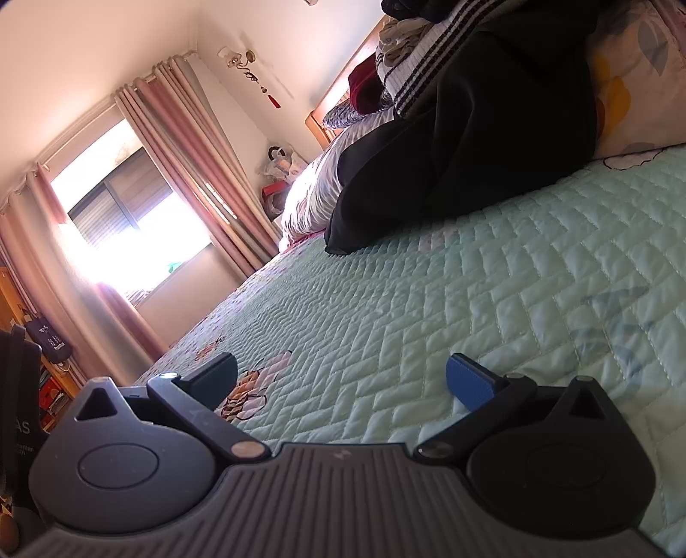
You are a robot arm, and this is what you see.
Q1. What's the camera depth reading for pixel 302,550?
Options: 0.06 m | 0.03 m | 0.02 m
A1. 0.03 m

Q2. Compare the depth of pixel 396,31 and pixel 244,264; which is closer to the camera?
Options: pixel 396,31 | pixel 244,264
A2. pixel 396,31

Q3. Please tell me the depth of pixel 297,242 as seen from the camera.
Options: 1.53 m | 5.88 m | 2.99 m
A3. 1.53 m

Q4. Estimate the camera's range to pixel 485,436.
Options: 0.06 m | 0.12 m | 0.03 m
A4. 0.06 m

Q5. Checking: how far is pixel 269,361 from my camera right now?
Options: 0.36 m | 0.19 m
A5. 0.36 m

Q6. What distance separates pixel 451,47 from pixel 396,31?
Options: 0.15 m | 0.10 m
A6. 0.10 m

